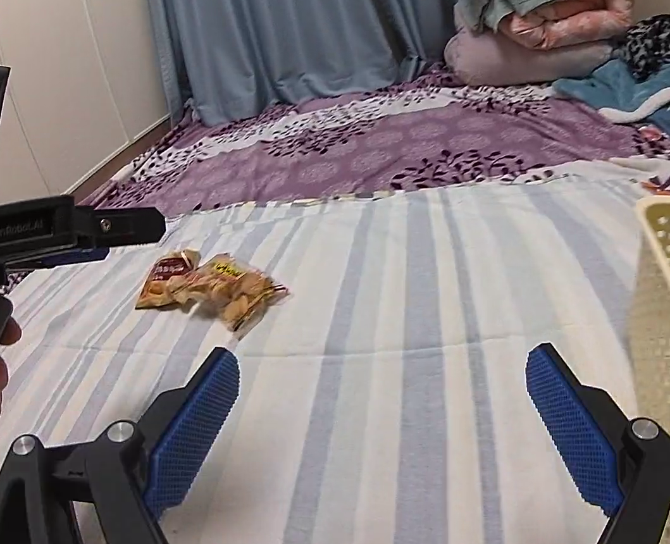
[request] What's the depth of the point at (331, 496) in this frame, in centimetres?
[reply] 20.8 centimetres
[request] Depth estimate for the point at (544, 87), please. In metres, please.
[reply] 1.000 metres
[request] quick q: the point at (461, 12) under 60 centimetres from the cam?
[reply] nope
